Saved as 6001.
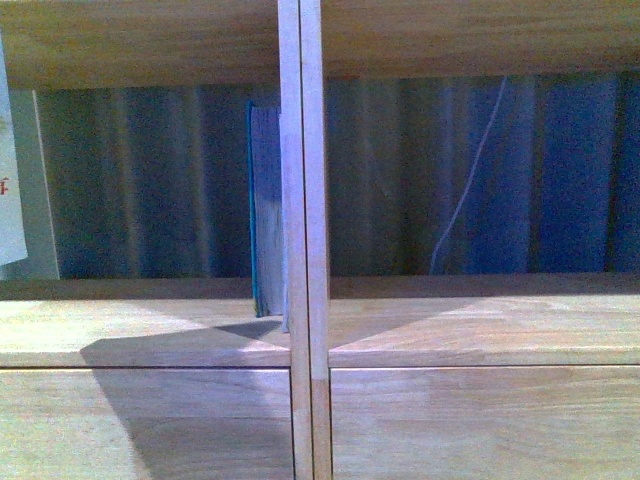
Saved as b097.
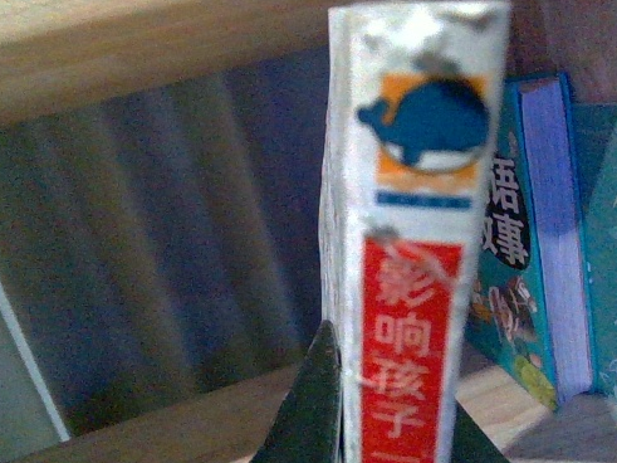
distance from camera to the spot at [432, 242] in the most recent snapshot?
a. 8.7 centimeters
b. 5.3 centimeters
b. 5.3 centimeters
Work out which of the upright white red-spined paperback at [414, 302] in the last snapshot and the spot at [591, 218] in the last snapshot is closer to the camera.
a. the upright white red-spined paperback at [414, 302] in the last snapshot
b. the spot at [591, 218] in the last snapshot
a. the upright white red-spined paperback at [414, 302] in the last snapshot
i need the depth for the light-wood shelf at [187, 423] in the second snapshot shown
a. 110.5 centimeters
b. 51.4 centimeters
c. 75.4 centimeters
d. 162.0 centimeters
b. 51.4 centimeters
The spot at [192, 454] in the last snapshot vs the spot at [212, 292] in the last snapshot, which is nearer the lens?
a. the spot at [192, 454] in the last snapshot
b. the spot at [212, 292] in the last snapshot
a. the spot at [192, 454] in the last snapshot
